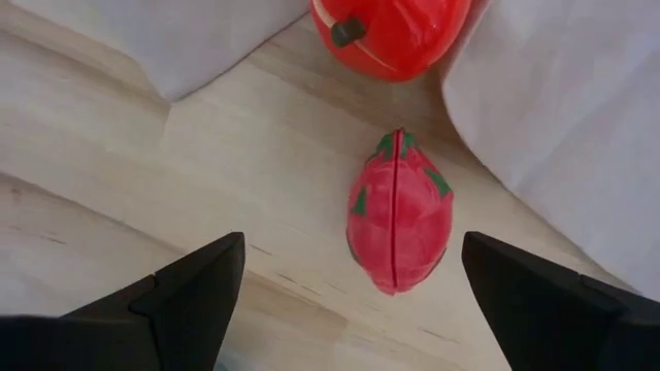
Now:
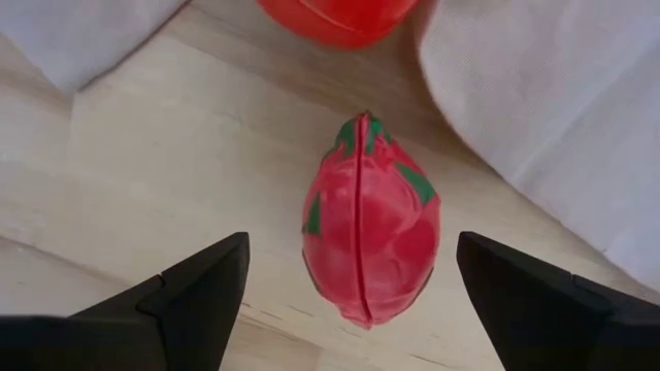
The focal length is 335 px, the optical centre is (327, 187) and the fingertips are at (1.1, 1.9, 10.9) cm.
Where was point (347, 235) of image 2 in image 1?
[386, 216]
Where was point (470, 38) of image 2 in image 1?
[481, 77]
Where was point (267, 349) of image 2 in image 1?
[303, 318]
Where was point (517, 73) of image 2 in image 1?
[515, 104]
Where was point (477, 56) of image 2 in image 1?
[486, 90]
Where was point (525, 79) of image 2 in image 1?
[521, 109]
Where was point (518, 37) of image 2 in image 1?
[517, 77]
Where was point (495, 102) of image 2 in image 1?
[498, 125]
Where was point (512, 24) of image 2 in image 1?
[512, 68]
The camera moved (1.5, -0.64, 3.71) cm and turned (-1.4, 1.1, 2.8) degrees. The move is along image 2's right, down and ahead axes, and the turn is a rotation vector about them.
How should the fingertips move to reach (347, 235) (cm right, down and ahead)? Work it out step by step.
Match in image 1: (386, 216)
Lens distortion: small
Without the rotation = (386, 216) rotated by (1.4, -1.1, -2.8) degrees = (380, 205)
Disparity in x = 380 − 347 = 33 px
Pixels from centre = 380 − 327 = 53 px
Depth = (focal length × move right − pixels from centre × move ahead) ÷ disparity = (335 × 1.5 − 53 × 3.71) ÷ 33 = (502.5 − 196.63) ÷ 33 = 305.87 ÷ 33 = 9.3 cm
Right of the camera = (x − centre x) × depth ÷ focal length = (347 − 327) × 9.3 ÷ 335 = 0.6 cm
Down from the camera = (y − centre y) × depth ÷ focal length = (235 − 187) × 9.3 ÷ 335 = 1.3 cm
From the fingertips = (right, down, depth) − fingertips = (0.6, 1.3, 9.3) − (1.1, 1.9, 10.9) = (-0.5, -0.6, -1.6) cm
If I closed now, would that point be between the fingertips? maybe
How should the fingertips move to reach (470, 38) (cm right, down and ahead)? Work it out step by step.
Match in image 1: (481, 77)
Lens distortion: small
Without the rotation = (481, 77) rotated by (1.4, -1.1, -2.8) degrees = (469, 62)
Disparity in y = 62 − 38 = 24 px
Pixels from centre = 62 − 187 = -125 px
Depth = (focal length × move down − pixels from centre × move ahead) ÷ disparity = (335 × (-0.64) − (-125) × 3.71) ÷ 24 = (-214.4 − (-463.75)) ÷ 24 = 249.35 ÷ 24 = 10.4 cm
Right of the camera = (x − centre x) × depth ÷ focal length = (470 − 327) × 10.4 ÷ 335 = 4.4 cm
Down from the camera = (y − centre y) × depth ÷ focal length = (38 − 187) × 10.4 ÷ 335 = -4.6 cm
From the fingertips = (right, down, depth) − fingertips = (4.4, -4.6, 10.4) − (1.1, 1.9, 10.9) = (3.3, -6.5, -0.5) cm
If I closed now, would that point be between the fingertips? no
